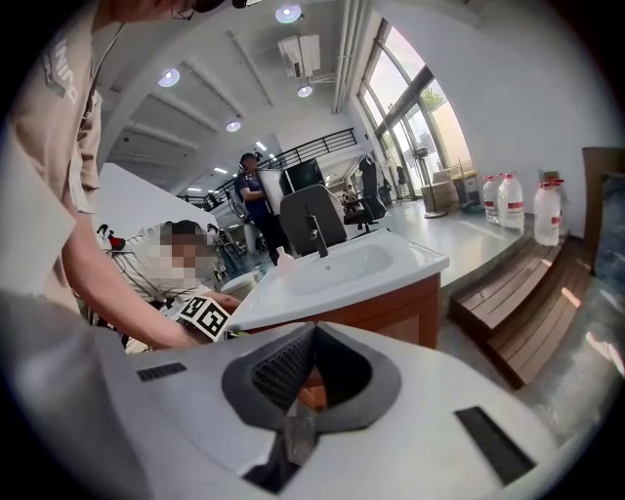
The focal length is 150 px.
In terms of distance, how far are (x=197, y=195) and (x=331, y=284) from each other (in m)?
7.385

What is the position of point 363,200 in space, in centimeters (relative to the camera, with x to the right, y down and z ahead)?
(56.9, -58.9, 164.8)

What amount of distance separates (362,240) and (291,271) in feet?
1.113

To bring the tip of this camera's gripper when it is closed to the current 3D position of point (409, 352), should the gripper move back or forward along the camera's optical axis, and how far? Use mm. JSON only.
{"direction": "back", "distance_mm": 49}

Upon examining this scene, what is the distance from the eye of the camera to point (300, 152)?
5.340m

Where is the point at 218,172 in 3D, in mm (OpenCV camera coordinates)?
(-4020, -3218, 4995)

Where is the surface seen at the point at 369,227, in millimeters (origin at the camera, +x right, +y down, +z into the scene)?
(803, -347, 2103)

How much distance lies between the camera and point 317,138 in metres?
5.152

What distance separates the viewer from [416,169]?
3184 mm

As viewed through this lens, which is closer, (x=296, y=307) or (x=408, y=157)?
(x=296, y=307)

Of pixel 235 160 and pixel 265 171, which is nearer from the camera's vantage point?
pixel 265 171

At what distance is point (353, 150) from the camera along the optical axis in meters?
5.230

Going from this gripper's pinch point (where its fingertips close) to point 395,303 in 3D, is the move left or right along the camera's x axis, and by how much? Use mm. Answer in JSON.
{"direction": "right", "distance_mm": 204}

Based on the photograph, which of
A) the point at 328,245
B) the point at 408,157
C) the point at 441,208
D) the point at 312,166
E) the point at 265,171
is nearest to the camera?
the point at 328,245

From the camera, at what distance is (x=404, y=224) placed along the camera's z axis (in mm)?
2243

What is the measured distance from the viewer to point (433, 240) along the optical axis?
4.386 ft

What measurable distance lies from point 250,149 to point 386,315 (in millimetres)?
6892

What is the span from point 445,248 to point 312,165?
1.572 meters

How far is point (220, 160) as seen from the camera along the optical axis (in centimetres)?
481.6

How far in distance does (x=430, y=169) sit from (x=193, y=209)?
664.3 centimetres

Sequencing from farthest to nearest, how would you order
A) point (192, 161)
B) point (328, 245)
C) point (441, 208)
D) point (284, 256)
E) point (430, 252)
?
point (192, 161) > point (441, 208) > point (328, 245) > point (284, 256) > point (430, 252)

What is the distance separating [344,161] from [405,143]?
2.734 meters

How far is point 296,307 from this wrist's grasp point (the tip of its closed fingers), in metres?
0.250

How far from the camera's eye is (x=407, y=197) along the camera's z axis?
13.408 ft

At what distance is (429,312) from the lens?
0.332m

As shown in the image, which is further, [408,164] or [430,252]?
[408,164]

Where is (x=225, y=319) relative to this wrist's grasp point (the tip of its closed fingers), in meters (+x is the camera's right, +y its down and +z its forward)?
(-0.187, 0.096, 0.162)
